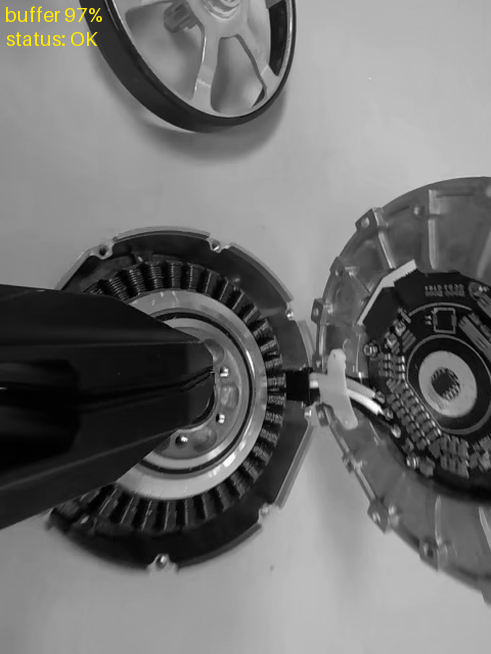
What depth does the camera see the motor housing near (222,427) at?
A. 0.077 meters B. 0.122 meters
B.
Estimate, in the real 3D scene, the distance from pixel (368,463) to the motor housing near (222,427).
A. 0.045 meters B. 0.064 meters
A.
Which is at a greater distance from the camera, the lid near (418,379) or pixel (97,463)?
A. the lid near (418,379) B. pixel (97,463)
A.
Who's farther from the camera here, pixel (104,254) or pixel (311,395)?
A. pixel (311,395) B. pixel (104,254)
A.
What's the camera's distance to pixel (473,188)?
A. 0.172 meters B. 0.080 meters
B.
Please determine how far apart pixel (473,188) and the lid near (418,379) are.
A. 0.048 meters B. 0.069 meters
A.
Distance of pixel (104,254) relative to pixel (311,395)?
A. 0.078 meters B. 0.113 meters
A.
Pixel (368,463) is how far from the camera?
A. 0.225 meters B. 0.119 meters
B.
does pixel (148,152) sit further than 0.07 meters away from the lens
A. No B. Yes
B.
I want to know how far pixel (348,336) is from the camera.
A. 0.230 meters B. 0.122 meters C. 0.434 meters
B.
